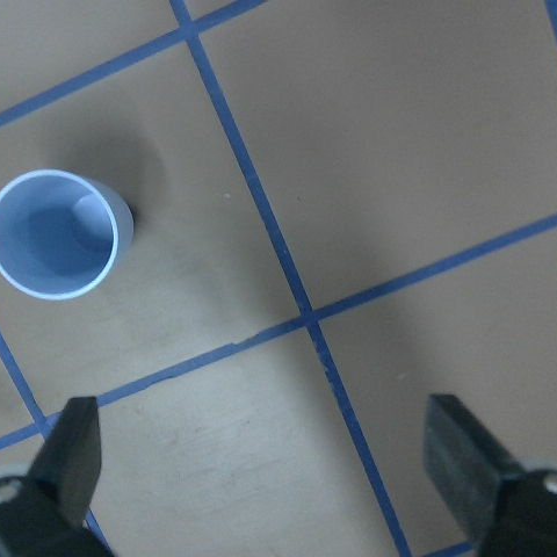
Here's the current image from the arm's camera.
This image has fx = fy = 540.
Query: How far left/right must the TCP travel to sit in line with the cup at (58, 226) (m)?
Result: 0.140 metres to the left
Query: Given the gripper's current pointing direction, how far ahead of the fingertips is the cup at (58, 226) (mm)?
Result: roughly 256 millimetres
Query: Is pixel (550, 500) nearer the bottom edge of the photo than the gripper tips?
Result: yes
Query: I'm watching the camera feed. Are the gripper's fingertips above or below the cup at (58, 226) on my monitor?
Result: below
